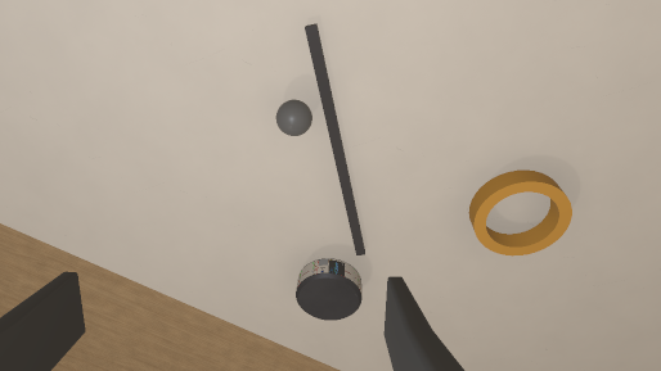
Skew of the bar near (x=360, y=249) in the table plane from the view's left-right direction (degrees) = 78
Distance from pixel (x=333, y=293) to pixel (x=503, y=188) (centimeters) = 24
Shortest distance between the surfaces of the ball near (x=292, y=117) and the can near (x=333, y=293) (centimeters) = 18
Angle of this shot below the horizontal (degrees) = 58
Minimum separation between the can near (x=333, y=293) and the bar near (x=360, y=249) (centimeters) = 2
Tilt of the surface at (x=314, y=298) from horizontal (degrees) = 0
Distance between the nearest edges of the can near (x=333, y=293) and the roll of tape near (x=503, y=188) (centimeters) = 16
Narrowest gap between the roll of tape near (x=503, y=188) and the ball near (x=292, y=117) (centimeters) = 20
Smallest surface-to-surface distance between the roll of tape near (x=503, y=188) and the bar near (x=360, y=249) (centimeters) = 13
